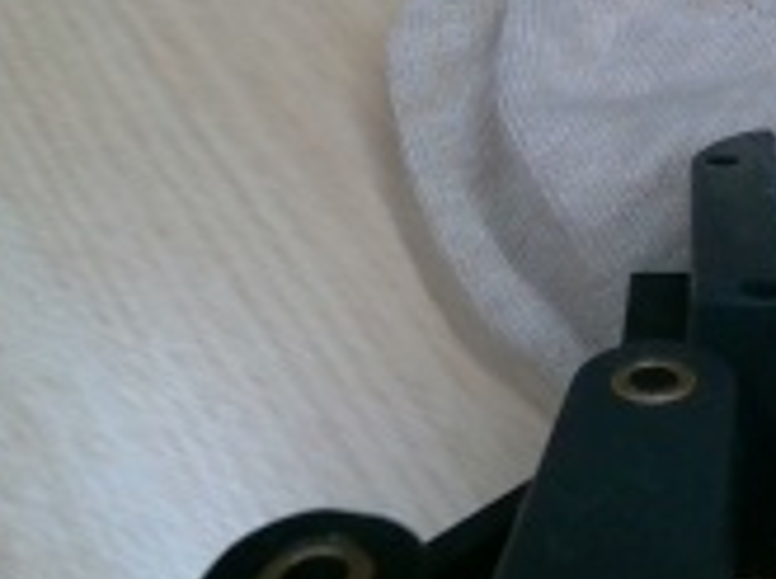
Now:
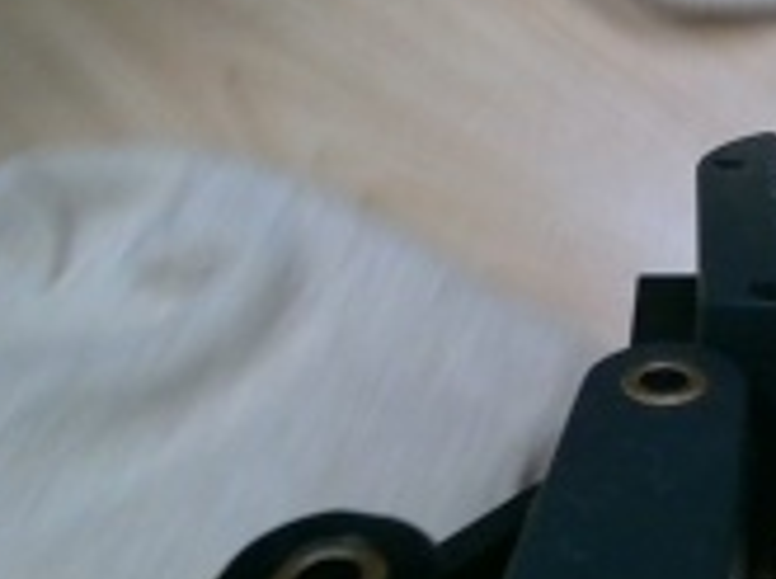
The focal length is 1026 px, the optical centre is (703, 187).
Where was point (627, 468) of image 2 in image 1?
on the gripper
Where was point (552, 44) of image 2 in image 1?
out of view
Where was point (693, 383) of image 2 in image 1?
on the gripper
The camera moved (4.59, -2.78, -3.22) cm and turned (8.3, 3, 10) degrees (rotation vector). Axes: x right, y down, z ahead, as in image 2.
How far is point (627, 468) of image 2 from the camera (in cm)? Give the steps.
Same point in image 1: it moves with the camera, so can't triangulate
Depth ≈ 6.2 cm
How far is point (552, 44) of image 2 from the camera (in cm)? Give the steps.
Same point in image 1: out of view, so can't triangulate
Depth ≈ 20.7 cm
